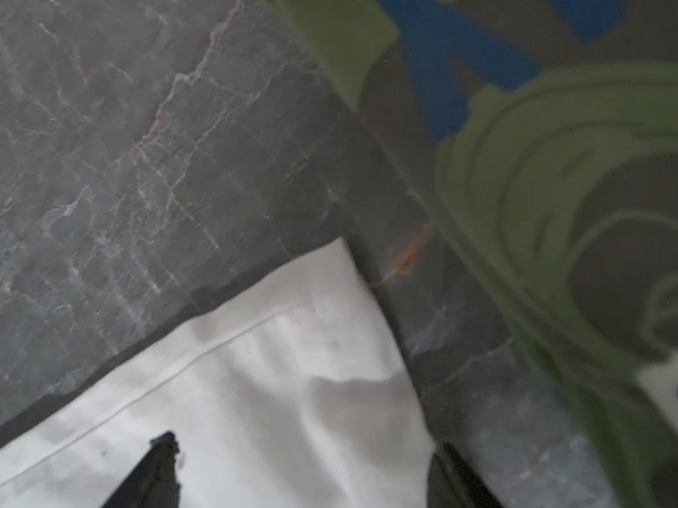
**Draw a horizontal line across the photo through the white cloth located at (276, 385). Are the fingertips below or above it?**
Below.

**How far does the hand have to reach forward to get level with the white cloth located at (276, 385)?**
About 0.031 m.

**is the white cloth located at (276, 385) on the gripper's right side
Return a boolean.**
False

